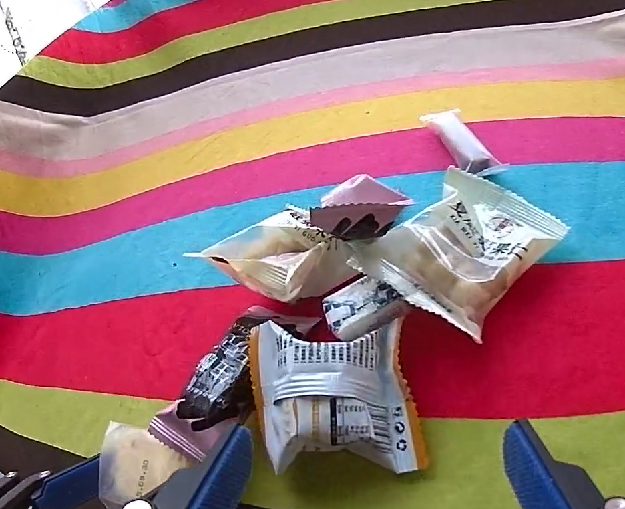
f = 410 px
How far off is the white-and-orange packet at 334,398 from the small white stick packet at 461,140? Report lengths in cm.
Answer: 15.1 cm
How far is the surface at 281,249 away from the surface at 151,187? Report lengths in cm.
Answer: 20.9 cm
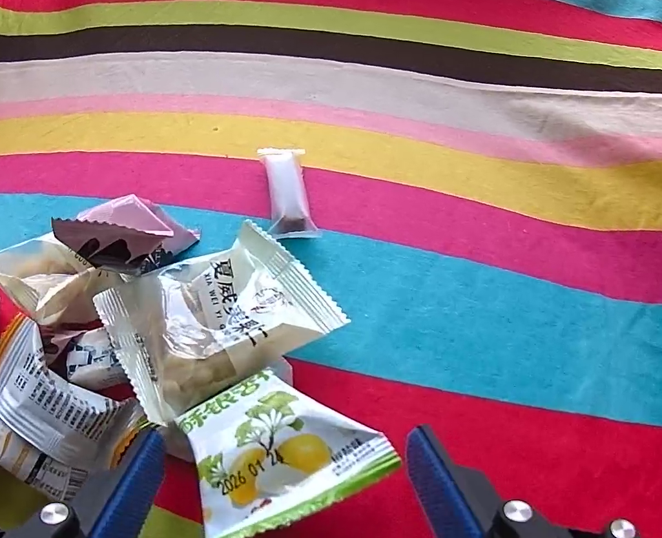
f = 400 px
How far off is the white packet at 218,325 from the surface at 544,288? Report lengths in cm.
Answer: 14.9 cm
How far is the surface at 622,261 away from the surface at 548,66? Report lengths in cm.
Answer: 18.2 cm
